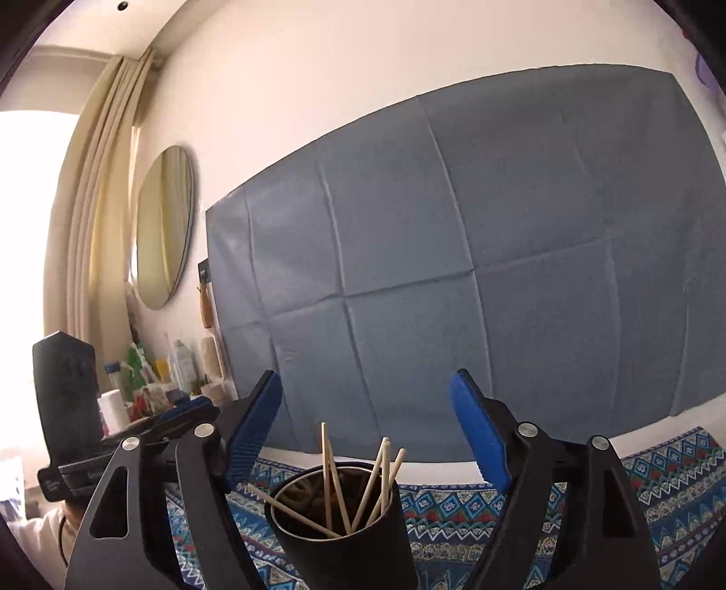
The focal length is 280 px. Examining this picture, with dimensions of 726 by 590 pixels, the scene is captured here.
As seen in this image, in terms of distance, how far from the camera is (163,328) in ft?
2.594

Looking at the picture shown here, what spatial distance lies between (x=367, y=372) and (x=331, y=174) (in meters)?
0.340

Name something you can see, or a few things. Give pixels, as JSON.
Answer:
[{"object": "curtain", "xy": [95, 204]}]

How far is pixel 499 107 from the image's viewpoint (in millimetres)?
308

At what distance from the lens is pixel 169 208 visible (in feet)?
2.301

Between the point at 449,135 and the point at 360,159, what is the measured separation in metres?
0.151

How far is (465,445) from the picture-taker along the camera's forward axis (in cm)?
38.4

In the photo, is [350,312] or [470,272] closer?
[470,272]

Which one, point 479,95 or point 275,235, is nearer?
point 479,95

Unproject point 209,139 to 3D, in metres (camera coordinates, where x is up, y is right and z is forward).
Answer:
(0.469, -0.438, 0.615)

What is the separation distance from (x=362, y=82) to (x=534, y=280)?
45.3cm

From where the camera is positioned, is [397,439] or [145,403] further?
[145,403]

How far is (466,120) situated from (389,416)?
0.488 metres

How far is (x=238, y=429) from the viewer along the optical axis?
3.11 inches

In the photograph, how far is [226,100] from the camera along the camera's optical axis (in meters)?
0.584

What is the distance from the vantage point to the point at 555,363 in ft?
1.029

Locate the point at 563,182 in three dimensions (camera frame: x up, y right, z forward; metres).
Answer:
(0.166, 0.277, 0.286)

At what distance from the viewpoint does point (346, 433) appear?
483 mm
